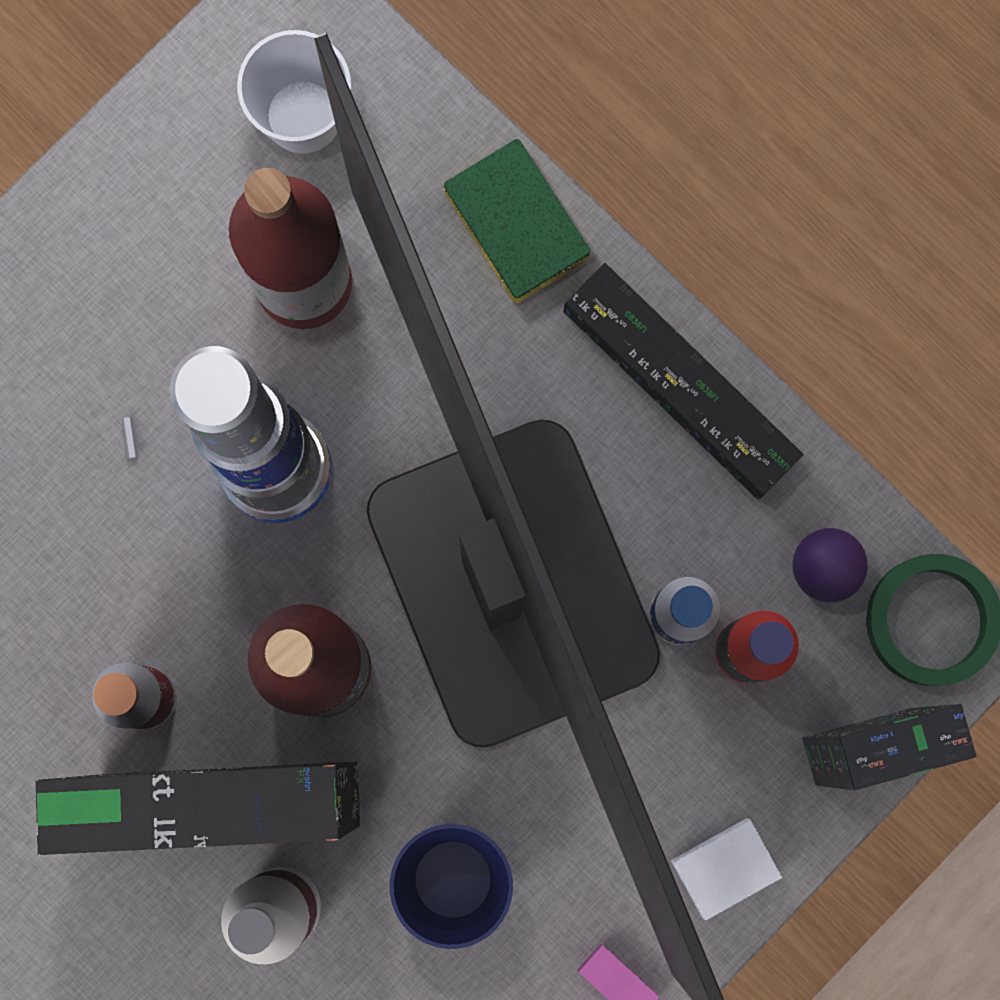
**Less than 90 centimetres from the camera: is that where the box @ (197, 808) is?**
no

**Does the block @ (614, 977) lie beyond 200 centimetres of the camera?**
no

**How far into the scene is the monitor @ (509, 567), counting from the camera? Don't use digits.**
one hundred fifty-one centimetres

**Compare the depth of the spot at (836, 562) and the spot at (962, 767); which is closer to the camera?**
the spot at (836, 562)

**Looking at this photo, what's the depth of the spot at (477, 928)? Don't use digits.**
one hundred seventy centimetres

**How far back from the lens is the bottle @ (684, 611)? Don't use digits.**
one hundred sixty-eight centimetres

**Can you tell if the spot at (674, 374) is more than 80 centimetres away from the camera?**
yes

